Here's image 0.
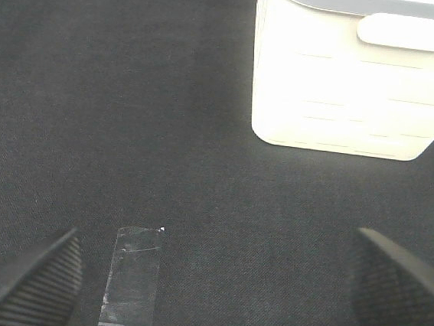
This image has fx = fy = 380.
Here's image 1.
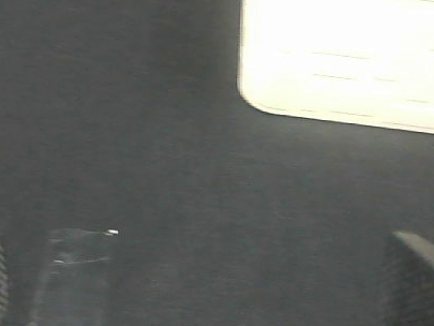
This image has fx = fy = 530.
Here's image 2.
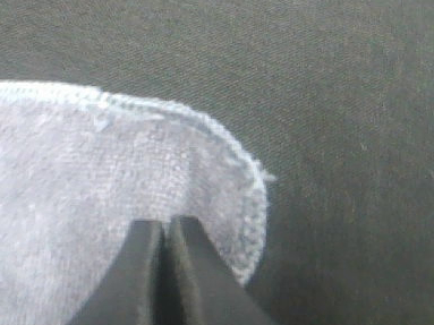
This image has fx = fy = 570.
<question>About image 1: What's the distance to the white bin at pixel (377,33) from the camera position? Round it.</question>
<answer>38 centimetres</answer>
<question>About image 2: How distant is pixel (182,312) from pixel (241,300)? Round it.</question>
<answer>1 centimetre</answer>
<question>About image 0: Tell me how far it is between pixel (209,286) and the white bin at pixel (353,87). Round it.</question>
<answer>23 centimetres</answer>
